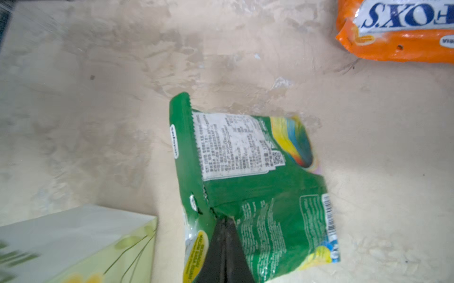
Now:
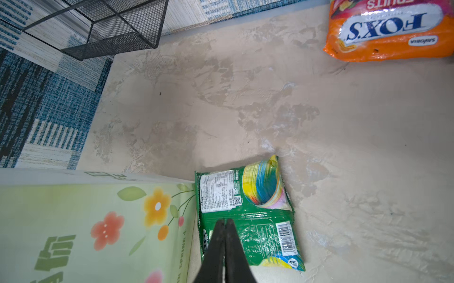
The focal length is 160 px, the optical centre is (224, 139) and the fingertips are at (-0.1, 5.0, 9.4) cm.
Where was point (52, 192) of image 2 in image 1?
out of view
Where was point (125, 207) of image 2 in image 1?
out of view
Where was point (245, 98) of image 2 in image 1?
[222, 96]
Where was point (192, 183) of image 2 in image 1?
[145, 223]
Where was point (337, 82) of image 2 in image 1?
[345, 85]
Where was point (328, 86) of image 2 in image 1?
[333, 89]
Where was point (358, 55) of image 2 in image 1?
[376, 50]
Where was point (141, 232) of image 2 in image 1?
out of view
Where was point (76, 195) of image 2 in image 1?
out of view
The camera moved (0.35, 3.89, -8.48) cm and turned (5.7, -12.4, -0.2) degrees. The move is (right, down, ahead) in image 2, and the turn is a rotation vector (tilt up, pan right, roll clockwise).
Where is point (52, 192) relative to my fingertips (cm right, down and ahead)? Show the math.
Same point in image 1: out of view, so can't triangulate
Depth by eye ≈ 11.4 cm
Right of the camera ≈ -12.3 cm
Down from the camera ≈ 3.5 cm
Offset = (right, down, depth) - fingertips = (-12.3, 3.5, 11.4) - (-0.1, 5.0, 9.4) = (-12.2, -1.5, 2.0) cm
Is that point where the fingertips would close? no
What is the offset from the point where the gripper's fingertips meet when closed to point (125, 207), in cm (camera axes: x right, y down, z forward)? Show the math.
Same point in image 1: out of view, so can't triangulate
Depth by eye ≈ 16.2 cm
Right of the camera ≈ -10.0 cm
Down from the camera ≈ 6.5 cm
Offset = (right, down, depth) - fingertips = (-10.0, 6.5, 16.2) - (-0.1, 5.0, 9.4) = (-9.9, 1.5, 6.8) cm
Is that point where the fingertips would close? no
